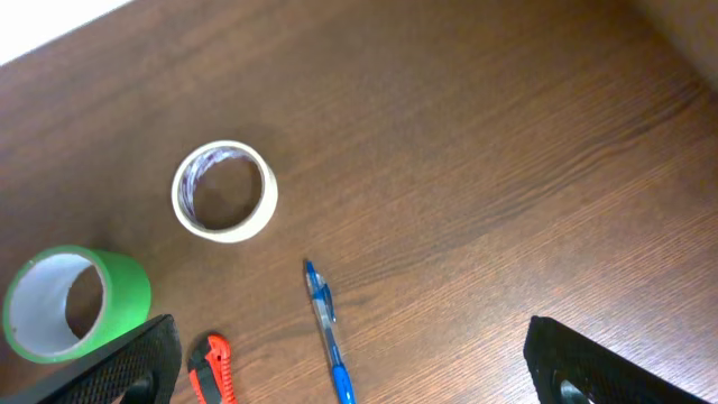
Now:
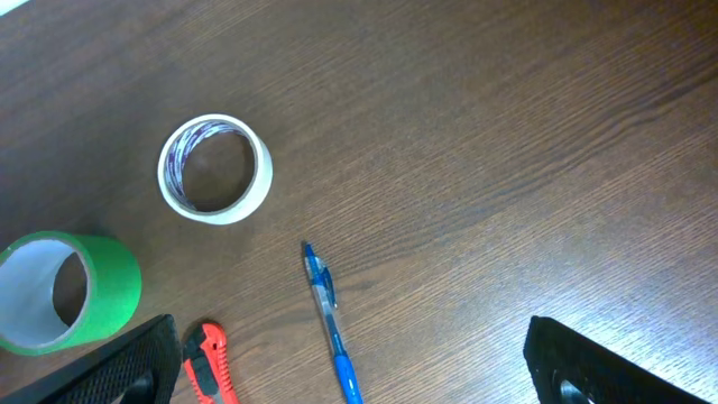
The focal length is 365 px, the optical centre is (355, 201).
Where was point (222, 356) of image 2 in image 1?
[226, 367]
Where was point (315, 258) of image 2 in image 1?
[316, 275]
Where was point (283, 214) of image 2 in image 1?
[286, 234]
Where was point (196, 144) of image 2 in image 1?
[208, 168]
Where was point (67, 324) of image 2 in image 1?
[78, 336]
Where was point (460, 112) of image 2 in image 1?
[450, 143]
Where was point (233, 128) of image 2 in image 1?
[243, 154]
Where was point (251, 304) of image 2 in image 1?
[255, 318]
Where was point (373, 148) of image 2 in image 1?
[370, 174]
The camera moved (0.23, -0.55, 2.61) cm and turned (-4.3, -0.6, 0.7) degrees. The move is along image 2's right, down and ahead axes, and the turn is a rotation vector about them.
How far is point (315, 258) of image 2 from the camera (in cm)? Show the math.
Match in image 1: (316, 275)
Lens distortion: small
Corrected for the turn = (316, 275) rotated by (4.3, 0.6, -0.7) degrees = (321, 247)
Disparity in y = 247 - 258 = -11 px
Pixels from centre = 247 - 201 = 46 px
Depth = (focal length * move down - pixels from centre * move ahead) / disparity = (365 * (-0.55) - 46 * 2.61) / (-11) = (-200.75 - 120.06) / (-11) = -320.81 / (-11) = 29.2 cm
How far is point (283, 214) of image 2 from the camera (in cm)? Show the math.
Match in image 1: (286, 234)
Lens distortion: small
Corrected for the turn = (286, 234) rotated by (4.3, 0.6, -0.7) degrees = (290, 207)
Disparity in x = 290 - 283 = 7 px, too small to triangulate
Depth ~ 31.0 cm
